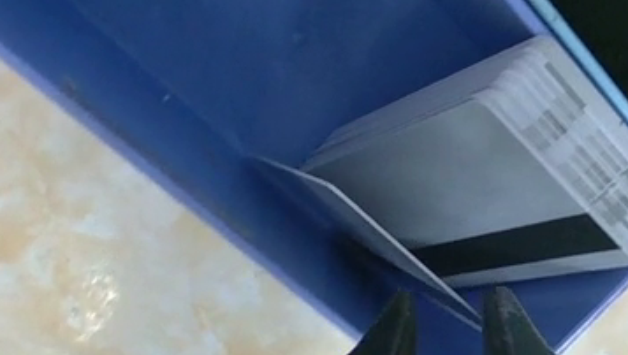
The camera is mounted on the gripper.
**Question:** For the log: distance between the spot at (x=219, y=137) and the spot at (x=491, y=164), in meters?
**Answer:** About 0.083 m

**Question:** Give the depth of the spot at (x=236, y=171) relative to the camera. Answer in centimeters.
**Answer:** About 19.8 cm

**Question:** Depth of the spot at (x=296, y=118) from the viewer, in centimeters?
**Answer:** About 21.6 cm

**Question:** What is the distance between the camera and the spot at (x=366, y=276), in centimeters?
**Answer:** About 20.4 cm

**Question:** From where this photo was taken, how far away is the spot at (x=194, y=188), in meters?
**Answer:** About 0.153 m

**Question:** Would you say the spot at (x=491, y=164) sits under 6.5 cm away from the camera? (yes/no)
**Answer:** No

